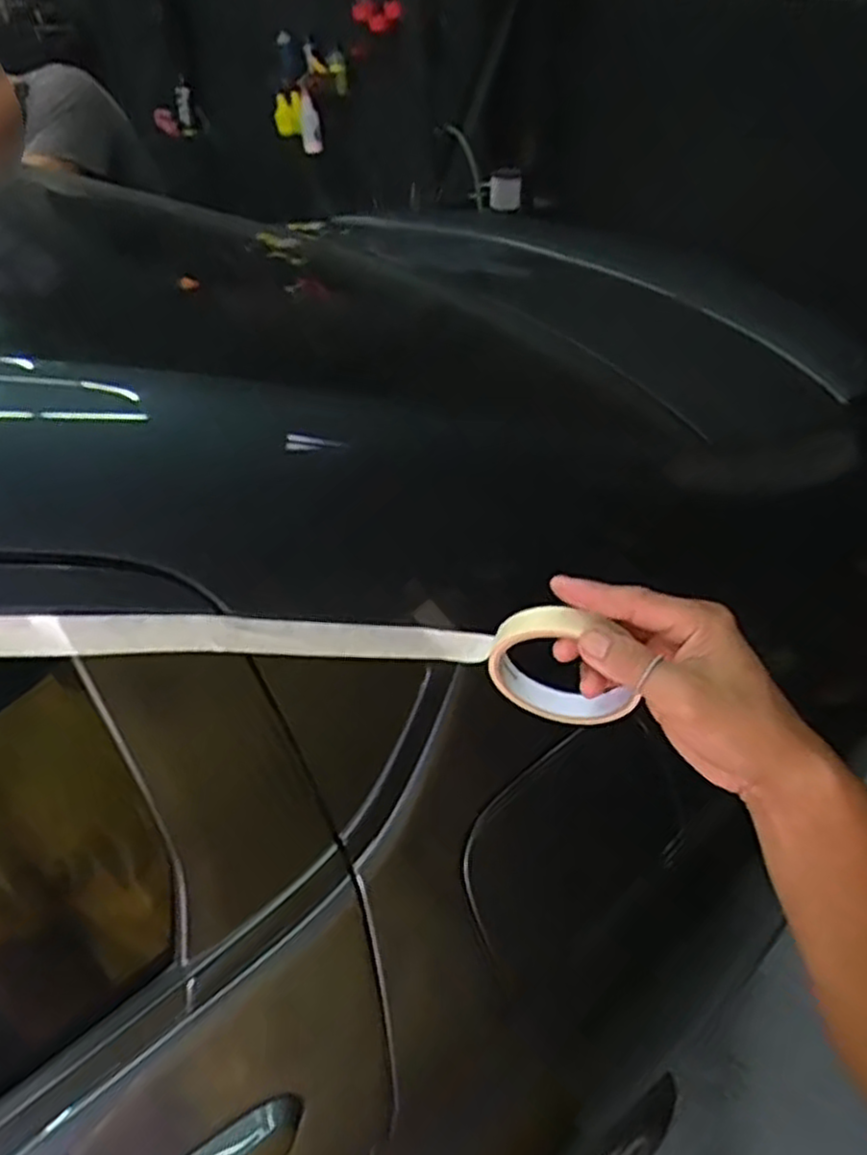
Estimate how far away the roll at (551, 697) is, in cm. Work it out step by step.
Edges: (502, 695), (638, 696)
Real span ~ 8.1 cm
Span in pixels = sqrt((638 - 502)**2 + (696 - 695)**2) = 136 px
Focal length ~ 740 px
Depth = focal length * real span / span in pixels = 740 * 8.1 / 136 = 44.1 cm
